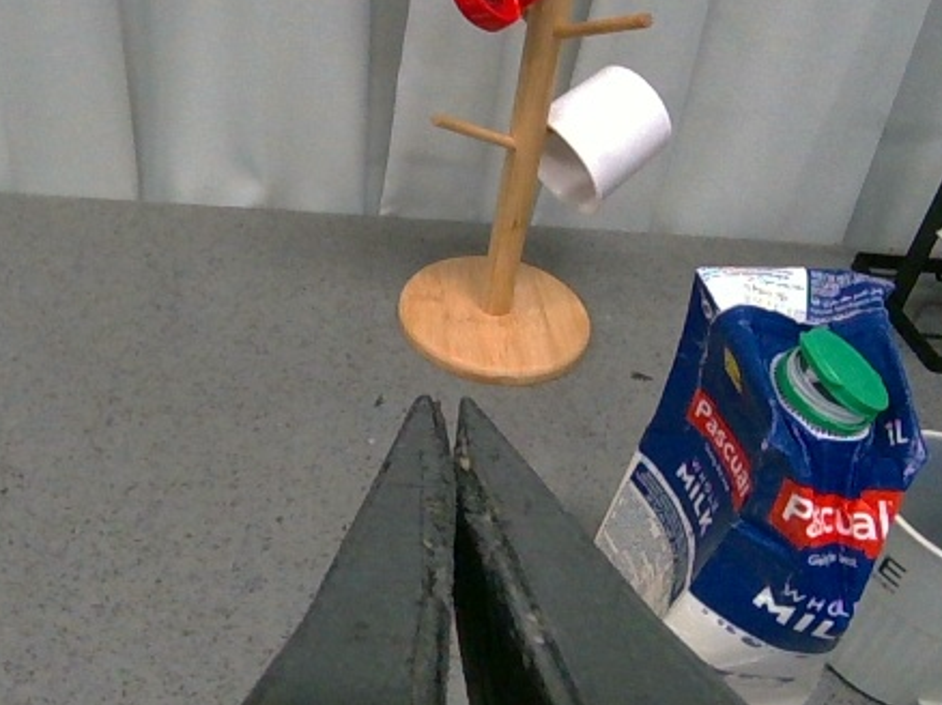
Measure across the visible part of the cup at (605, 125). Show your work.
Actual span ≈ 9.1 cm
Edge pixels: (546, 183), (648, 85)
Span in pixels = sqrt((648 - 546)^2 + (183 - 85)^2) = 141 px
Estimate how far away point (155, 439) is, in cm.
48.3
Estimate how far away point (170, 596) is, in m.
0.400
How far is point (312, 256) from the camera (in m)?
0.651
